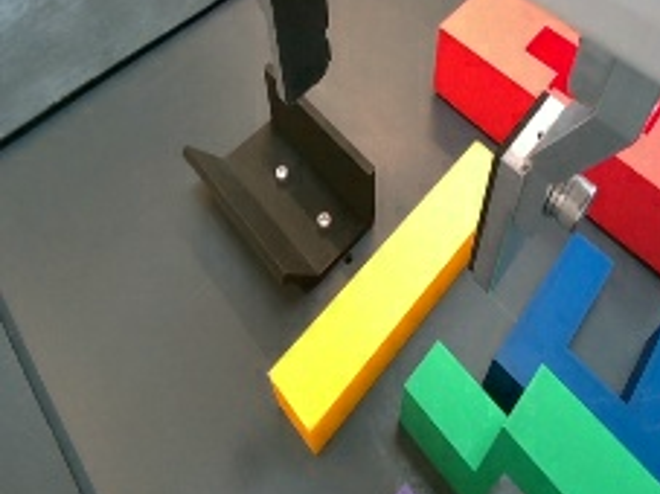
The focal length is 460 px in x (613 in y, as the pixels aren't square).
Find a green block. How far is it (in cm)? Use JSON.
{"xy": [446, 411], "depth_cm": 24.7}
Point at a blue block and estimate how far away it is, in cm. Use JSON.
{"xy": [652, 416], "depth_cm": 26.1}
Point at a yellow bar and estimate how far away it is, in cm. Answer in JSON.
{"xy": [350, 344], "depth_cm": 27.2}
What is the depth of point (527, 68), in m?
0.353
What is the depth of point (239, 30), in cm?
46.0
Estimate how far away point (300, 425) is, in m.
0.266
